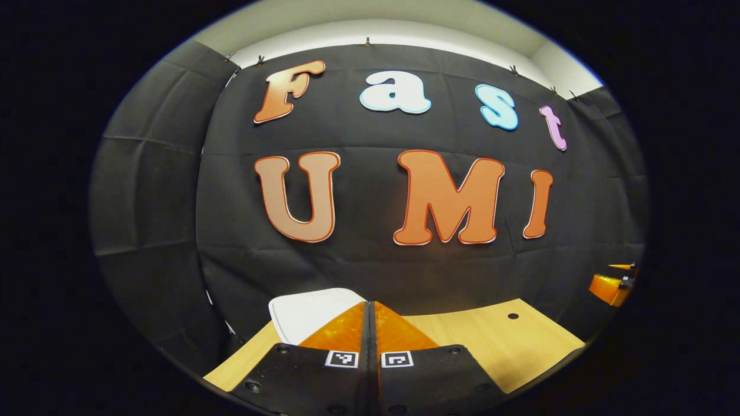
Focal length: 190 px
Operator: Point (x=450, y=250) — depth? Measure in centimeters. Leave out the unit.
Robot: 57.5
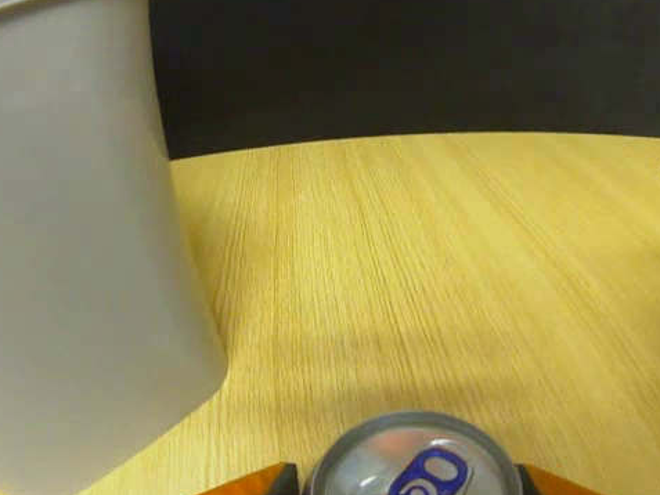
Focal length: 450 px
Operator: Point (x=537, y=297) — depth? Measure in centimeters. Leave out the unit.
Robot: 28.4
